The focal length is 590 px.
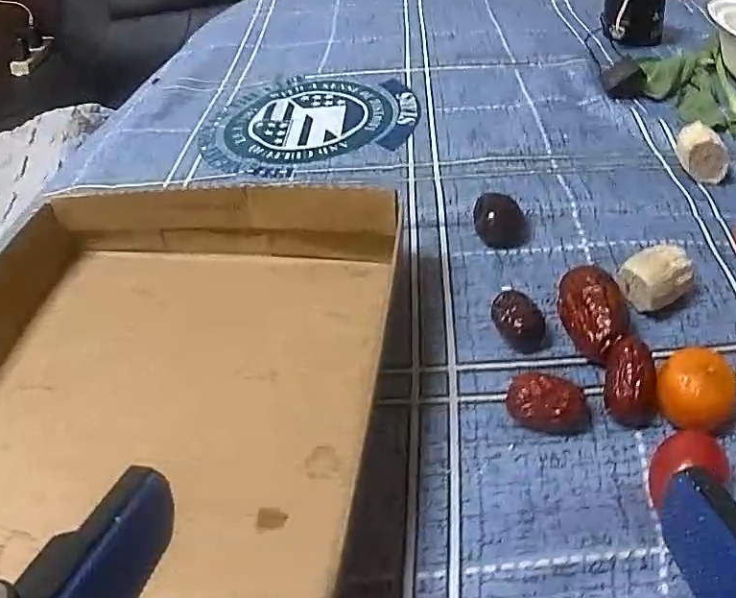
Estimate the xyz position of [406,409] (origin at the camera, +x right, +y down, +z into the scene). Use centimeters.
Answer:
(1.4, 4.2, 22.1)

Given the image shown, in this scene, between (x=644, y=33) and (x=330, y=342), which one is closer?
(x=330, y=342)

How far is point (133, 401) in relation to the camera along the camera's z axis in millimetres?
232

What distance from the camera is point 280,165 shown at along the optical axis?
35.5cm

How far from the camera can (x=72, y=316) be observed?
275 mm

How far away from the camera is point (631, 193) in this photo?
0.971ft

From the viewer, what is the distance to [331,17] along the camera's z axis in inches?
21.20

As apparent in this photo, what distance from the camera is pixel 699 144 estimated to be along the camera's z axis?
28.7 centimetres

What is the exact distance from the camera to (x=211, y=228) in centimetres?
28.9

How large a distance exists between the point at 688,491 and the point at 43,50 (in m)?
1.690

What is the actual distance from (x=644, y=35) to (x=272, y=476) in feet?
1.530

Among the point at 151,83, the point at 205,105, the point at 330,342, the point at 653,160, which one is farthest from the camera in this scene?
the point at 151,83

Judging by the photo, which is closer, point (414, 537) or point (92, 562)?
point (92, 562)

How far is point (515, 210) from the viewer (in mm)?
277

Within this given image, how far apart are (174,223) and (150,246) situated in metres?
0.026

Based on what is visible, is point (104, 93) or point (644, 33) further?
point (104, 93)

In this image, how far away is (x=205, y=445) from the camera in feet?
0.702

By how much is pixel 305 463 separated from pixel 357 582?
0.049 meters

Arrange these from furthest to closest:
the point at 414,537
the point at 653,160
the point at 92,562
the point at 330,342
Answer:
1. the point at 653,160
2. the point at 330,342
3. the point at 414,537
4. the point at 92,562

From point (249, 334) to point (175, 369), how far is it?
0.118ft

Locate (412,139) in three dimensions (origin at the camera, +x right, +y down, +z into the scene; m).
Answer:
(0.027, -0.100, 0.361)

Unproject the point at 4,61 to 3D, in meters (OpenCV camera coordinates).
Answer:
(-0.983, -0.624, 1.266)

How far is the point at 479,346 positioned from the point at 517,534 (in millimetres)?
84
